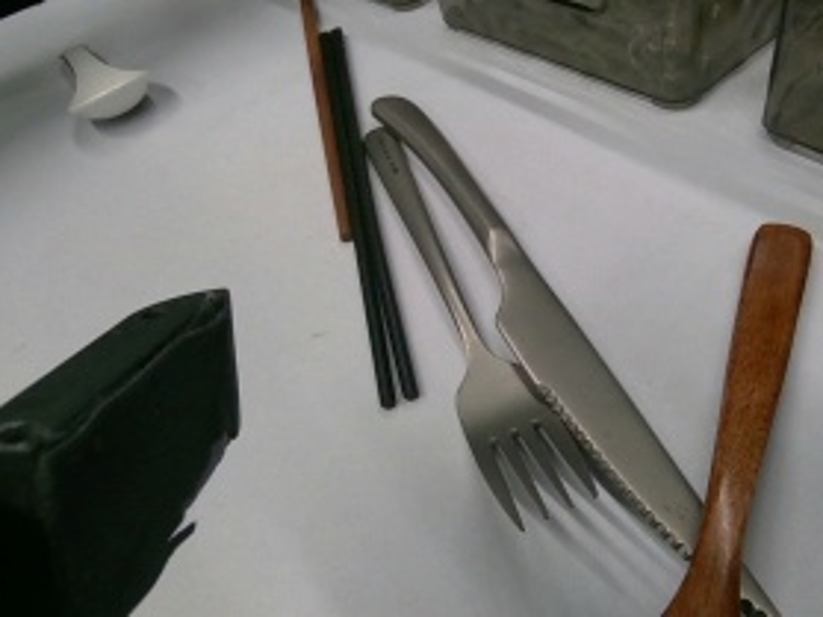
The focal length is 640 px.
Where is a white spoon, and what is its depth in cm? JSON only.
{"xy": [110, 90], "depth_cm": 32.0}
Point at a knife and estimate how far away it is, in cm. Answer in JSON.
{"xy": [579, 388], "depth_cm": 16.6}
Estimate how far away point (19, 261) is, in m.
0.266
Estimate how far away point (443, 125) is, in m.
0.268
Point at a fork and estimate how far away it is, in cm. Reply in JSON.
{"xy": [514, 429], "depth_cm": 16.3}
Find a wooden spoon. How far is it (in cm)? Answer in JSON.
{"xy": [780, 255], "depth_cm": 17.8}
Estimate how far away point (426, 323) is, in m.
0.197
